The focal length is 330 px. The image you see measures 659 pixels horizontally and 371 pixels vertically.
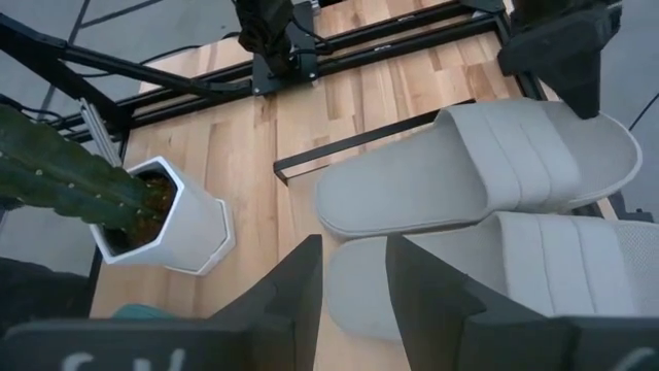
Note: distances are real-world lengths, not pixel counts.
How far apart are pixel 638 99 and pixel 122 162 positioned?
69.48 inches

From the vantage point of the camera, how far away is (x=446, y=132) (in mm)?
291

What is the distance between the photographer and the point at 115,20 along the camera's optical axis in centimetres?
288.5

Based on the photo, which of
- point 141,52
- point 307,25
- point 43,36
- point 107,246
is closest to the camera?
point 107,246

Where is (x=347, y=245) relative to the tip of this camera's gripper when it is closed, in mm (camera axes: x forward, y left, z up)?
(183, -7, -31)

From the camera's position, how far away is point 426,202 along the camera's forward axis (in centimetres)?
27.8

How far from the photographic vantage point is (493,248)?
0.807ft

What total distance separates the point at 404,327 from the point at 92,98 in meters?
0.749

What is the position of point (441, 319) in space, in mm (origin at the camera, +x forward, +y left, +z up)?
(69, -24, -27)

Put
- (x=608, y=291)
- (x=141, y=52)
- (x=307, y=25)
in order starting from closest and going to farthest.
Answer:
(x=608, y=291)
(x=307, y=25)
(x=141, y=52)

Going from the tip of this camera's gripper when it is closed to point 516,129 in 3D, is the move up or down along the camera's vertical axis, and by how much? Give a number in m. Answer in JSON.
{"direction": "up", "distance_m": 0.065}

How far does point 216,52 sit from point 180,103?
150mm

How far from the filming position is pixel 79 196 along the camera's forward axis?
0.328 meters

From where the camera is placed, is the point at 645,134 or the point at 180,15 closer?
the point at 645,134

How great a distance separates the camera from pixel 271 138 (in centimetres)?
59.2

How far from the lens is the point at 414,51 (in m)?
0.586

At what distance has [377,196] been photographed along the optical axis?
29.4 centimetres

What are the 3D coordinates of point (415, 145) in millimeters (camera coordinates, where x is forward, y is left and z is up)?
(300, -79, 39)

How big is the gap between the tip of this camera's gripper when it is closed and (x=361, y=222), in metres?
0.180

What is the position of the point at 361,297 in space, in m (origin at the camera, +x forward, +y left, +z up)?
(0.265, -0.028, -0.086)

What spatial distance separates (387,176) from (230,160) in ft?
1.244

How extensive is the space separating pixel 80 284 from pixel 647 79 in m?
1.940

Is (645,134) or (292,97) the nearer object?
(292,97)

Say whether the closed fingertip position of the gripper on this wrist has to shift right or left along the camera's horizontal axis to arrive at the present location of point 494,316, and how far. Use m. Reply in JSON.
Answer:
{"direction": "right", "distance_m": 0.019}

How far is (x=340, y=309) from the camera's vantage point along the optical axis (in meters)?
0.265

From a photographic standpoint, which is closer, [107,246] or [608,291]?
[608,291]

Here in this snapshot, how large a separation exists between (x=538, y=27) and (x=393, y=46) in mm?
384
